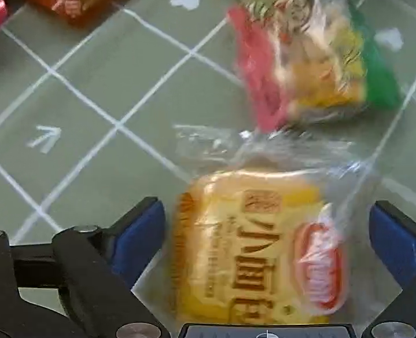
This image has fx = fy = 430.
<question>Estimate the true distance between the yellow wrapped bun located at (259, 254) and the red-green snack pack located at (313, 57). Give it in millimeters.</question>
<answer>About 93 mm.</answer>
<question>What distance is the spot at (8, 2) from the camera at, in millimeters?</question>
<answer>About 212 mm.</answer>
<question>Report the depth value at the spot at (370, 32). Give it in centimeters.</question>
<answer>About 18.6 cm.</answer>
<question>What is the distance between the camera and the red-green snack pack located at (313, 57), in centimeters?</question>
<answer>About 17.6 cm.</answer>
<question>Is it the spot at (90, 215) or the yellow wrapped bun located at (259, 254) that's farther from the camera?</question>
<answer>The spot at (90, 215).</answer>
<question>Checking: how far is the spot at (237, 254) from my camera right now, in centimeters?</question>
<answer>About 12.6 cm.</answer>
